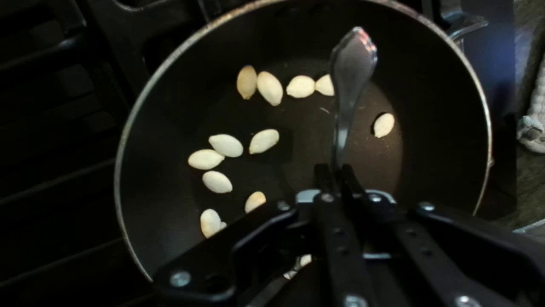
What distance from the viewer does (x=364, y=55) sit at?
131 millimetres

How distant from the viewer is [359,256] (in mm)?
87

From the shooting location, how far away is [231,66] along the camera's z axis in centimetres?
16.4

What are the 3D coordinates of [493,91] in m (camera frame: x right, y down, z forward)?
(0.189, -0.054, 0.270)

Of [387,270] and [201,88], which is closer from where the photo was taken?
[387,270]

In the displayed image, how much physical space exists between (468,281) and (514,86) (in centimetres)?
27.0

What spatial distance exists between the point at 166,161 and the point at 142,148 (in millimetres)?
20

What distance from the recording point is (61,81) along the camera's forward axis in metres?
0.193

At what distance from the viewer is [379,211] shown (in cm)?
11.7

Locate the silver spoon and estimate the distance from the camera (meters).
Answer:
[347, 91], 0.140 meters

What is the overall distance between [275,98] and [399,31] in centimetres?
7.1

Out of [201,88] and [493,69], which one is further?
[493,69]

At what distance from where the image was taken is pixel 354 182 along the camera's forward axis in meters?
0.146

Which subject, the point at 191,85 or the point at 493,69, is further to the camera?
the point at 493,69

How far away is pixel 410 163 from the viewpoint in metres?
0.204

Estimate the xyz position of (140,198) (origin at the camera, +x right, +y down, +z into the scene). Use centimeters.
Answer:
(-6.8, 2.2, 15.9)

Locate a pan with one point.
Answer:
(438,128)

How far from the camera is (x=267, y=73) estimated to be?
0.173 metres
